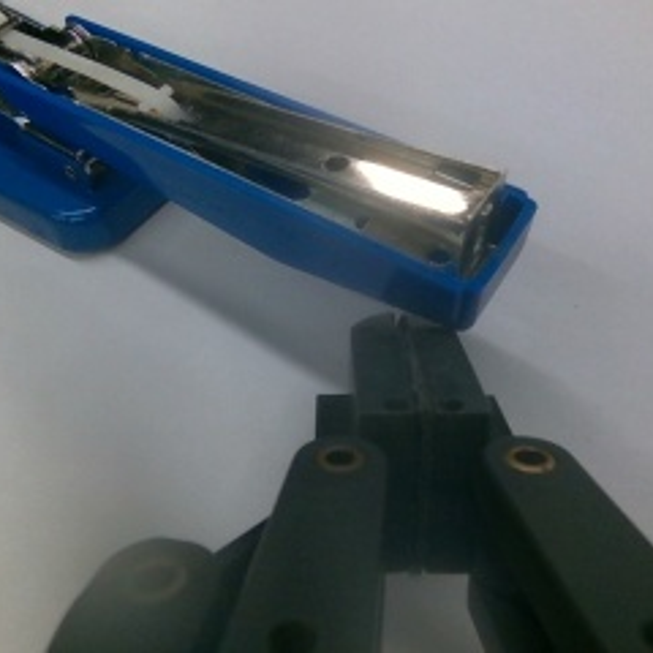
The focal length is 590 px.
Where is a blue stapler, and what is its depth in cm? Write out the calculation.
Pixel: (74, 129)
Endpoints: (99, 249), (171, 55)
Size in pixels = sqrt((171 - 99)**2 + (249 - 55)**2) = 207 px
Physical size ~ 4.5 cm
Distance from the camera = focal length * physical size / size in pixels = 590 * 4.5 / 207 = 12.8 cm
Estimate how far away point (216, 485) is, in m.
0.11
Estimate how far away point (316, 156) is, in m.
0.10
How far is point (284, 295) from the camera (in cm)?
13.1
